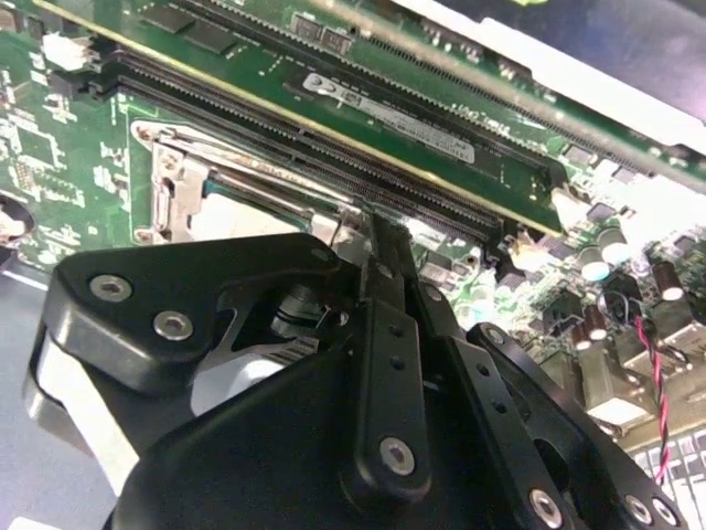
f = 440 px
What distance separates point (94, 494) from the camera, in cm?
Point (94, 494) sits about 18.5 cm away.
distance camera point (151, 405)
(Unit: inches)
Its depth is about 2.8 in.
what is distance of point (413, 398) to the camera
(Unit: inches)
Somewhere near 3.0 in.
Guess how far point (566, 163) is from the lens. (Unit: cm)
13.0 cm from the camera.
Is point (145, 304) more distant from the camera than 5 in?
No
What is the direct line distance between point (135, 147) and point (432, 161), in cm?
The distance is about 11.5 cm.
